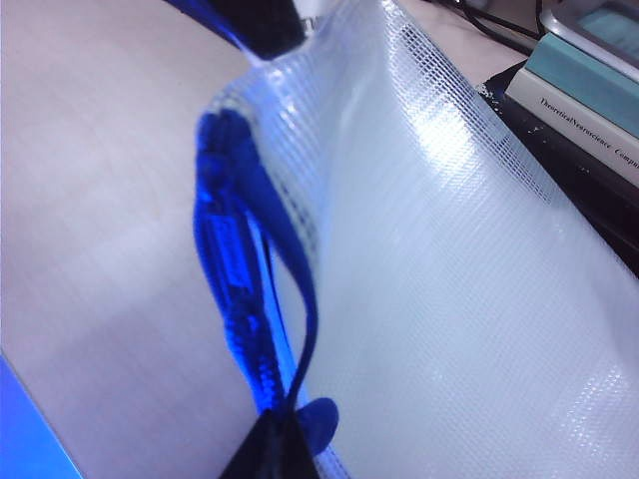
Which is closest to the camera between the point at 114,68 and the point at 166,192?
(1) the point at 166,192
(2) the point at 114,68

1

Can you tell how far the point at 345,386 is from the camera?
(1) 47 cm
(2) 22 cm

2

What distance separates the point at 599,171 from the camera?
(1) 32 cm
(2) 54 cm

1

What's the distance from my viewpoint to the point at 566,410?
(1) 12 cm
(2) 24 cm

2

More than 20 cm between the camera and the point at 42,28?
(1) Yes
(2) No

1

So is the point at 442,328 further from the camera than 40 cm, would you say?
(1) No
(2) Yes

1

